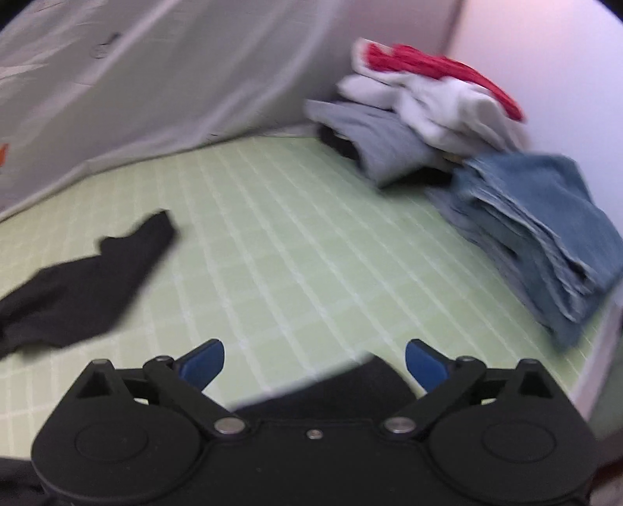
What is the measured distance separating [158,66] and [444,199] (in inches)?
19.88

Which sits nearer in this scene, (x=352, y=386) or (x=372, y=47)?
(x=352, y=386)

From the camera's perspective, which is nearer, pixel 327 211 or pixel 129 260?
pixel 129 260

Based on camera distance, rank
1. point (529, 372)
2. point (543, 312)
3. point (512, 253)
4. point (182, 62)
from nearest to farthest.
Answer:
point (529, 372) → point (543, 312) → point (512, 253) → point (182, 62)

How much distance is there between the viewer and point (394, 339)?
24.4 centimetres

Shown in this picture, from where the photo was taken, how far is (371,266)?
0.308 metres

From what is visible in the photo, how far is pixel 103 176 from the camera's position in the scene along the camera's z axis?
0.417 m

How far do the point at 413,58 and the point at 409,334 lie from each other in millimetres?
354

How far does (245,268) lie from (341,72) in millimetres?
437

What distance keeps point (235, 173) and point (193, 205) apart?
10.0cm

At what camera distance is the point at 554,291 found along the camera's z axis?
211 mm

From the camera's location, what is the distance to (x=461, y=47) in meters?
0.469

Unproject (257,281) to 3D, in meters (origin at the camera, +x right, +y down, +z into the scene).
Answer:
(-0.052, 0.028, 0.279)

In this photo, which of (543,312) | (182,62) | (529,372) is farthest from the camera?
(182,62)

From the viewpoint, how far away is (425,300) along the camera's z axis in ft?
0.915

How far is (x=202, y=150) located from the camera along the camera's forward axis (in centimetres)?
48.7

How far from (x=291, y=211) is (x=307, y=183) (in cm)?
7.5

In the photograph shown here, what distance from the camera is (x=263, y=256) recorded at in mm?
305

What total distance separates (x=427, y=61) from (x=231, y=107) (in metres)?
0.338

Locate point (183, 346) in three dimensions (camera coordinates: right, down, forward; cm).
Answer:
(-10.8, 7.7, 21.9)

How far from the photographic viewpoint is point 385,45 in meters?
0.465

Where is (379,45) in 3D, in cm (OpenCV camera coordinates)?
(12.3, -39.0, 43.3)

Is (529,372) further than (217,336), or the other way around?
(217,336)
